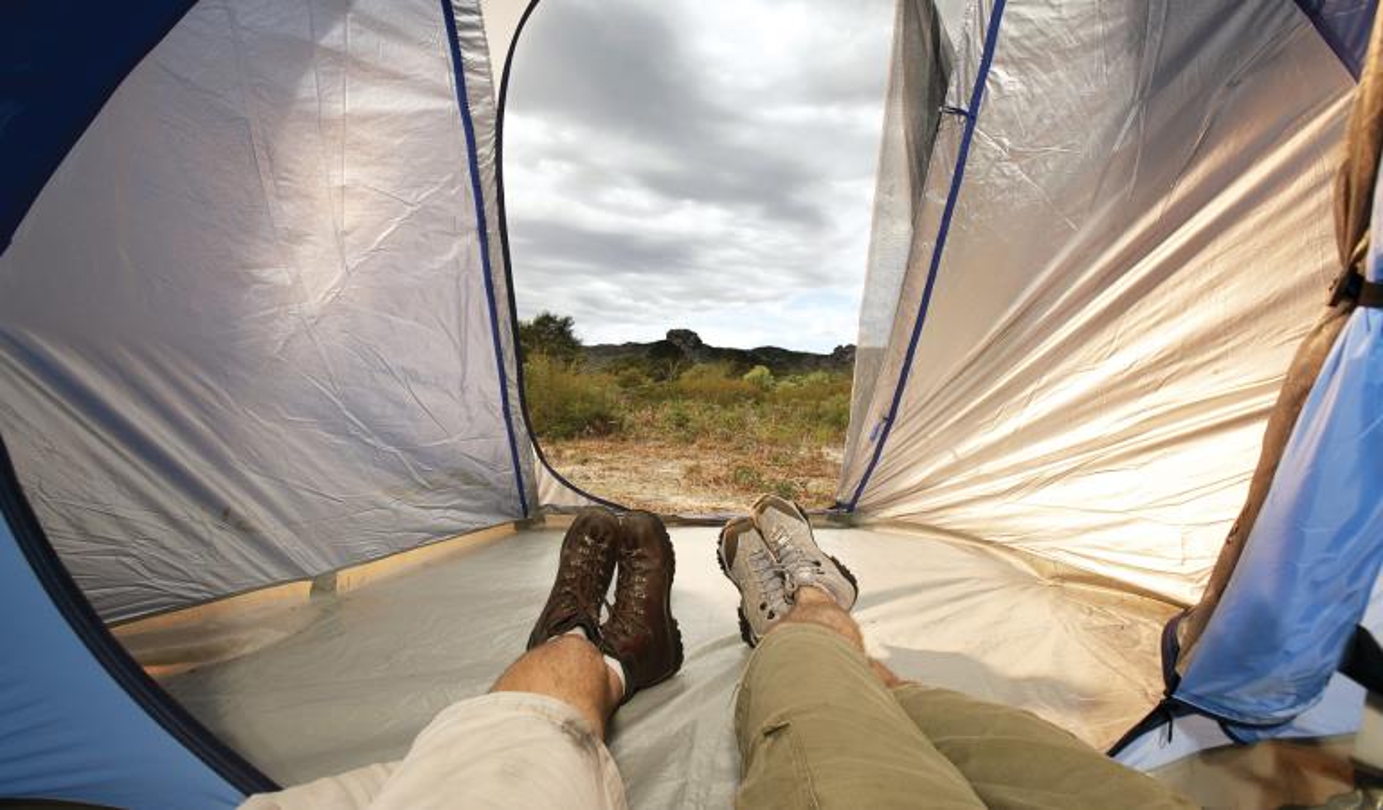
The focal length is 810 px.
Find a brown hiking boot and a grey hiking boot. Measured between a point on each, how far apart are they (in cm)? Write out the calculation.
Brown hiking boot: pixel (643, 607), depth ≈ 125.0 cm
Grey hiking boot: pixel (753, 578), depth ≈ 129.4 cm
Offset across the image ≈ 17.7 cm
Depth offset = 129.4 − 125.0 = 4.4 cm
Total distance = √(offset across the image² + depth offset²) = √(17.7² + 4.4²) = 18.2 cm
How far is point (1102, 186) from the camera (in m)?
1.421
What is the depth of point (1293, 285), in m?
1.270
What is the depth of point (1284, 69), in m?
1.235
